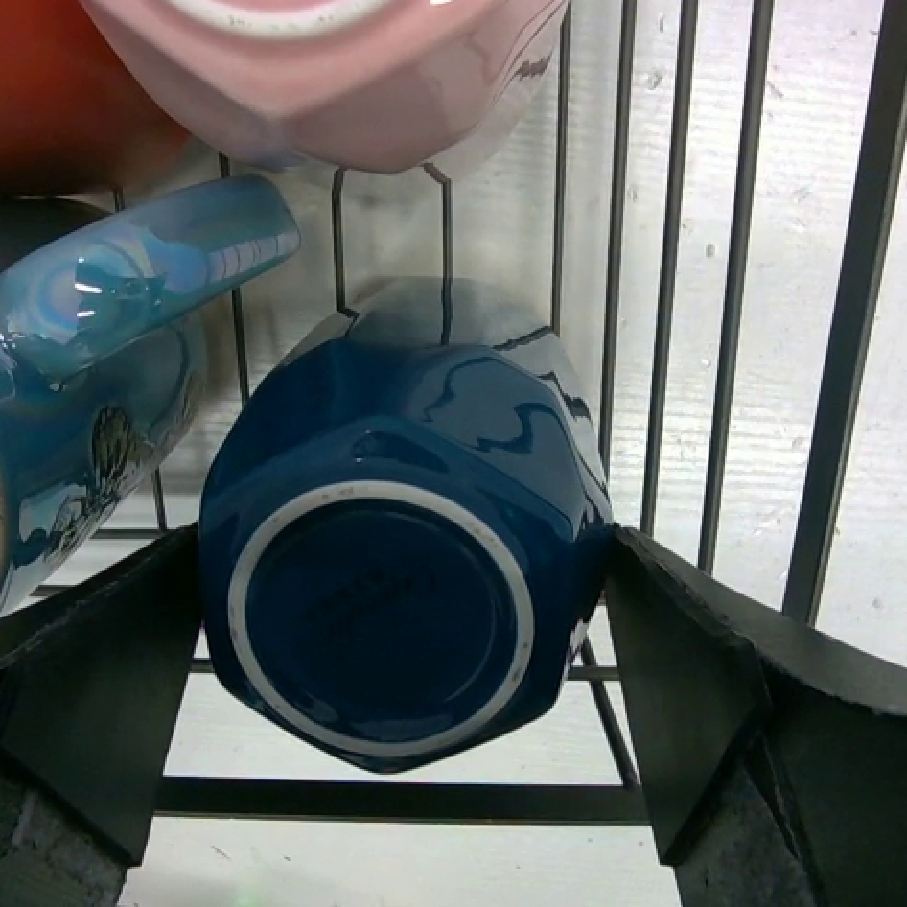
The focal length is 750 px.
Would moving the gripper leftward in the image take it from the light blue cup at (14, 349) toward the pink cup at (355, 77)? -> No.
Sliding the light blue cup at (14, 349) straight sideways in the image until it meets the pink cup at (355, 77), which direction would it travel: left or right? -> Right.
